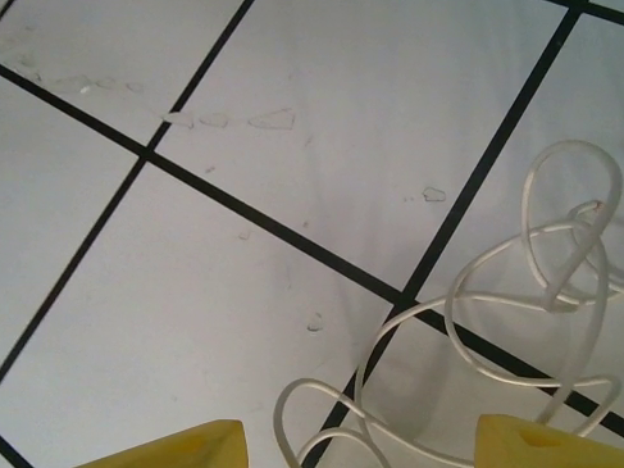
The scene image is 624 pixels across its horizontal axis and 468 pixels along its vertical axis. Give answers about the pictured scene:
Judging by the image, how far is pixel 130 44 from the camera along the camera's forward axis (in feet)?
0.624

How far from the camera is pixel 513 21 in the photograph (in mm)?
148

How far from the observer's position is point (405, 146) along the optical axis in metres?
0.147

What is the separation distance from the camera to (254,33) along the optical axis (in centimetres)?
17.5

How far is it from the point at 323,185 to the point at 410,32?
0.055 m

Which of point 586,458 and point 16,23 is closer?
point 586,458

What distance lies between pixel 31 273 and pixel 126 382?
0.054m

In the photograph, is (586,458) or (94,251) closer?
(586,458)

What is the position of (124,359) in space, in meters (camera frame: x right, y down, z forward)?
(-0.056, 0.038, 0.154)

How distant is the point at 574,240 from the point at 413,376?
0.178ft

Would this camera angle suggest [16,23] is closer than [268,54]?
No

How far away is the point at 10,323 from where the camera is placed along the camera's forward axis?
0.559ft

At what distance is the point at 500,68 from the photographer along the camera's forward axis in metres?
0.145

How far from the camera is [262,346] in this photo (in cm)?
14.2

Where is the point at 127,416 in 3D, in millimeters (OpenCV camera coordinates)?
(-54, 53, 148)

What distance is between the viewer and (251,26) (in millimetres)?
176
